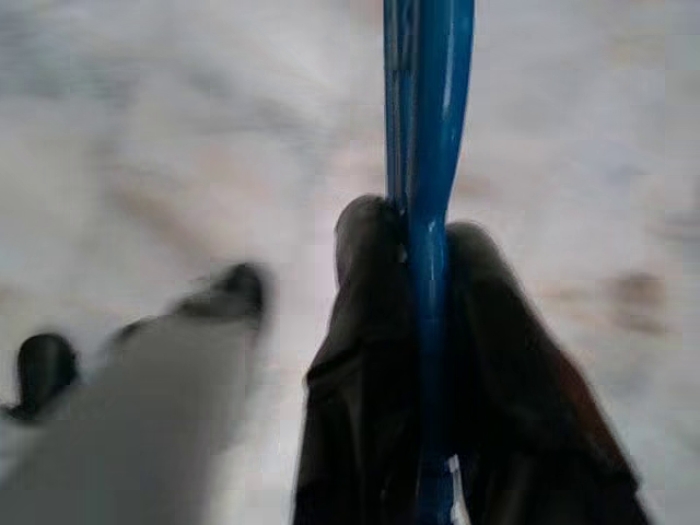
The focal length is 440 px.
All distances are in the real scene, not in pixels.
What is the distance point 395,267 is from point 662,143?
870 millimetres

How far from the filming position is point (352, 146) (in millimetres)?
597

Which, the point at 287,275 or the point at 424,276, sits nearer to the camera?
the point at 424,276

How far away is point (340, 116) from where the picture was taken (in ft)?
1.944

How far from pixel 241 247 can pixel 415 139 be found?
0.543 metres

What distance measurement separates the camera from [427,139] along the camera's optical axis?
0.218ft

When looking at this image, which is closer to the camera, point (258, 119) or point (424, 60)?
point (424, 60)

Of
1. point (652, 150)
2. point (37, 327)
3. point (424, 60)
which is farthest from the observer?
point (652, 150)

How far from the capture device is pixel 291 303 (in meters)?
0.601

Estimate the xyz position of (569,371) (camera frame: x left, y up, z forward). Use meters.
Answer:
(-0.030, -0.016, 0.061)

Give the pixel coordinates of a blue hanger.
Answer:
(426, 97)

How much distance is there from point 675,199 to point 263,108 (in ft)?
2.255

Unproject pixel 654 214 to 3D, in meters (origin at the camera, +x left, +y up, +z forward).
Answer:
(-0.509, 0.073, 0.737)

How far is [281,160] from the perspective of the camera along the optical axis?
58.7 centimetres

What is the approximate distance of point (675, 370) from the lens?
74.0cm

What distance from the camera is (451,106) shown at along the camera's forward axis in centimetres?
6.5

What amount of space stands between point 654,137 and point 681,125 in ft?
0.181

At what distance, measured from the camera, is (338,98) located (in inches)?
23.28
